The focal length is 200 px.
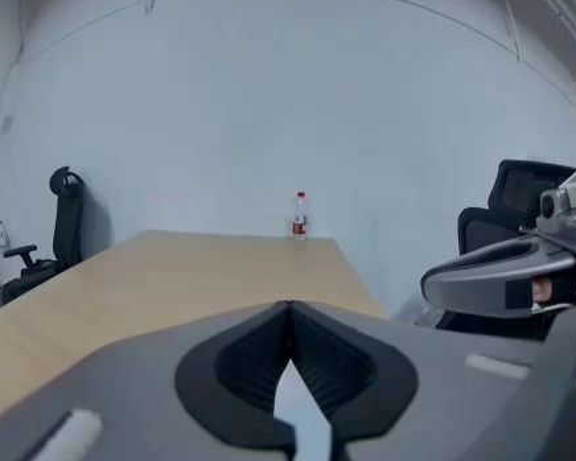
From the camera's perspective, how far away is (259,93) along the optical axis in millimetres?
803

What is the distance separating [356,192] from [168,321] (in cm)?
91.0

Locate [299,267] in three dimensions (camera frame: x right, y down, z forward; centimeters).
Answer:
(3.9, 13.2, 70.8)

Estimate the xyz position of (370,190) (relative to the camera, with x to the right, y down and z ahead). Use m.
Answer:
(0.419, -0.195, 0.946)

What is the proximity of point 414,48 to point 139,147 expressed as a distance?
5.304 feet

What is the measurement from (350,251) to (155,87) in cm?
135.7

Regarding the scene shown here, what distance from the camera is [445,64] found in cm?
73.5

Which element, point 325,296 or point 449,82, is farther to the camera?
point 449,82

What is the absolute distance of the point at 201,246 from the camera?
0.844 m

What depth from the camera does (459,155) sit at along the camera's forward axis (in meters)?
0.897

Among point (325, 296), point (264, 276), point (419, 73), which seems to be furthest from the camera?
point (419, 73)

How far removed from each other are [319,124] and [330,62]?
1.096 feet

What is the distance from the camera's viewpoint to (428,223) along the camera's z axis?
0.996m

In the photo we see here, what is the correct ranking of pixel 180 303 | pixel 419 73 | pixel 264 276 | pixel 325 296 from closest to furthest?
pixel 180 303
pixel 325 296
pixel 264 276
pixel 419 73

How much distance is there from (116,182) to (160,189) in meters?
0.306

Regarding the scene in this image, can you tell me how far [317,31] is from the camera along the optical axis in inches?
27.59

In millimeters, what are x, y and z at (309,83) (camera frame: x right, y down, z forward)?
(102, -695, 791)

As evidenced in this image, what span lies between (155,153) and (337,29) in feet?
3.774

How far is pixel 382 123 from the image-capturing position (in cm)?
85.0

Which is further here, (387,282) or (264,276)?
(387,282)

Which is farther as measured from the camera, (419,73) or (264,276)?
(419,73)

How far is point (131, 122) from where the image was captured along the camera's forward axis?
81.3 cm

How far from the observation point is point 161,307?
0.448 metres
